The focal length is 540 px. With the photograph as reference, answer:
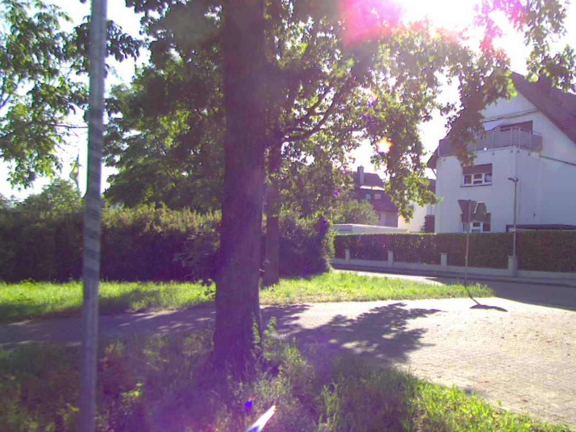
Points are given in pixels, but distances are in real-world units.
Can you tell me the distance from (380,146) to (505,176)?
57.9ft

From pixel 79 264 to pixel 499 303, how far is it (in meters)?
12.4

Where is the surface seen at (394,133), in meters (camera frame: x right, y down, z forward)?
(2.36, -1.75, 11.97)

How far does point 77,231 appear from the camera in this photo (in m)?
18.0

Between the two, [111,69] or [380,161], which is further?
[380,161]

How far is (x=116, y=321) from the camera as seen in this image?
811cm

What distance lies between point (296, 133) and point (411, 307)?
18.1 ft

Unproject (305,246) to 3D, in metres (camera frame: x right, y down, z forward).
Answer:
(0.73, 1.21, 21.99)

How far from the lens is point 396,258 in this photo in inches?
1301

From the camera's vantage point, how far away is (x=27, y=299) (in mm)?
9470

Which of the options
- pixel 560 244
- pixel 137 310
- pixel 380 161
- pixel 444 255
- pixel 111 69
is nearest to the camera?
pixel 111 69

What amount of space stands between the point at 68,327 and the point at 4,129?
6.60m

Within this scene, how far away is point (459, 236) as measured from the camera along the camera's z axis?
28.8m

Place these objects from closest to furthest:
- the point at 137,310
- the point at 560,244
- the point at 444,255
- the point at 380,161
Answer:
the point at 137,310 < the point at 380,161 < the point at 560,244 < the point at 444,255

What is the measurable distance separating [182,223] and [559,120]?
22.1 metres

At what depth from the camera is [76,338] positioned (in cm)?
662

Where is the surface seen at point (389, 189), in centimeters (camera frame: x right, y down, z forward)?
(287, -71, 1525)

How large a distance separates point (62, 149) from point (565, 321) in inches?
400

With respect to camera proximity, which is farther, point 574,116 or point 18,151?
point 574,116

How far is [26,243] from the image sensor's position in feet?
55.0

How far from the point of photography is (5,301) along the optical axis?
947 cm

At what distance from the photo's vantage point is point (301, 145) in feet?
43.7

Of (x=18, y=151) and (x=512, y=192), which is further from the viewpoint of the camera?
(x=512, y=192)
